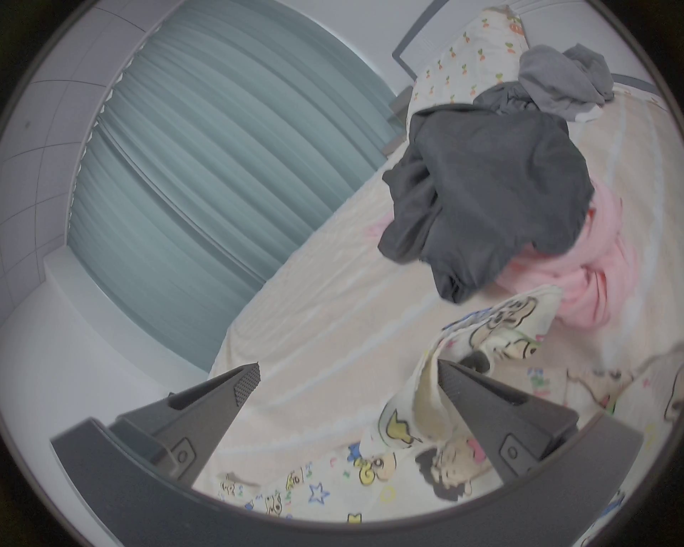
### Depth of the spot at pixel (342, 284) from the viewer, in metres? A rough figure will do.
Approximately 0.37 m.

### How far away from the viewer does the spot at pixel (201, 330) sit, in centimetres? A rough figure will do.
The depth is 155 cm.

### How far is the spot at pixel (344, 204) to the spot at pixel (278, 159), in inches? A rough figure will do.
24 in

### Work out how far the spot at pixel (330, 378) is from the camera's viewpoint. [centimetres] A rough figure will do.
Approximately 22 cm.

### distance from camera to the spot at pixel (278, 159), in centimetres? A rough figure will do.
Looks like 106 cm.

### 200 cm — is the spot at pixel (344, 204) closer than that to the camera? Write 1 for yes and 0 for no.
1

